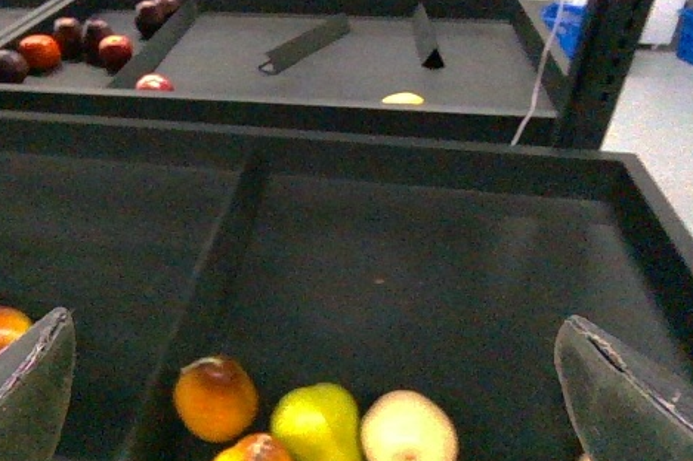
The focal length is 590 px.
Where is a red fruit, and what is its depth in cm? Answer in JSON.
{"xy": [115, 48], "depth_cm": 130.1}
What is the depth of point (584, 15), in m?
0.794
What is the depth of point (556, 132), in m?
0.889
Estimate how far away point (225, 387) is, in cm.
53.3
